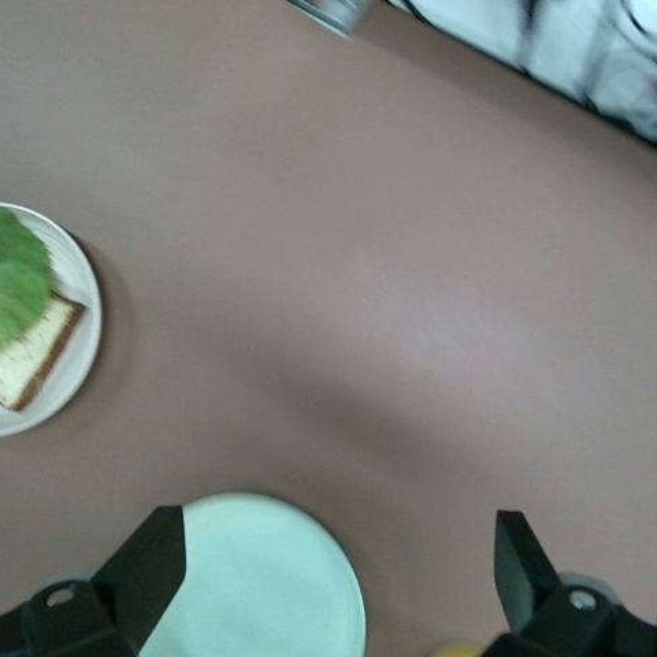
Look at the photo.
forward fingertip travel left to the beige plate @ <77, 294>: 0.303m.
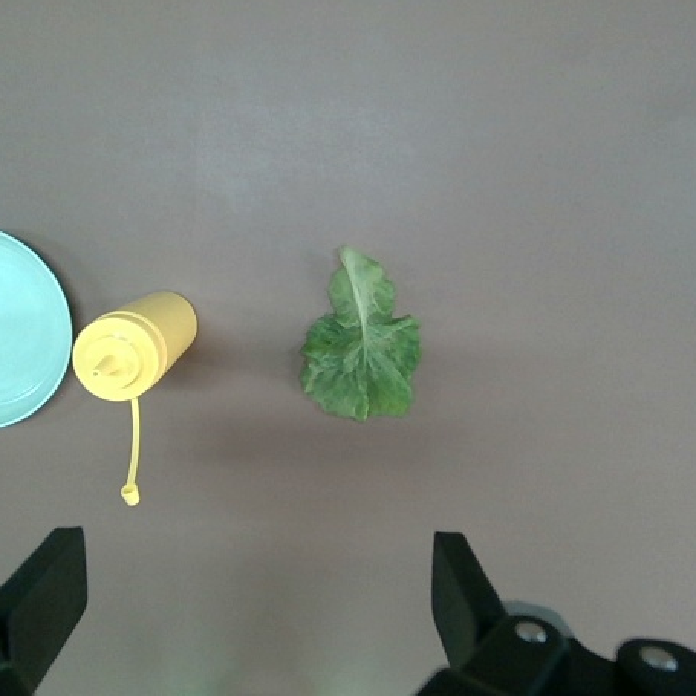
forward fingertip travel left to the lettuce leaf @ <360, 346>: 0.404m.
